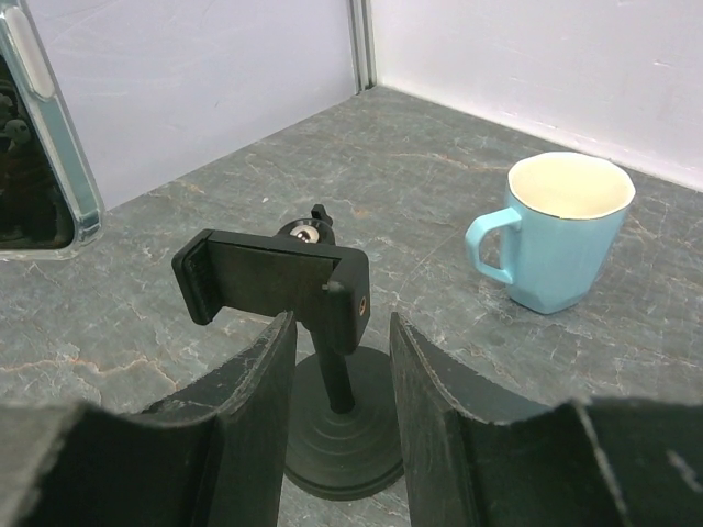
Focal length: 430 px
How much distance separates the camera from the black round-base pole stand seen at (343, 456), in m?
I'd estimate 0.278 m.
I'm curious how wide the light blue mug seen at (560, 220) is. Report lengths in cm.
I'd estimate 8.5 cm.
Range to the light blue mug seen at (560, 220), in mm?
Approximately 277 mm.
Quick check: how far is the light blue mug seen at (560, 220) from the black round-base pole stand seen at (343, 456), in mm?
Roughly 208 mm.
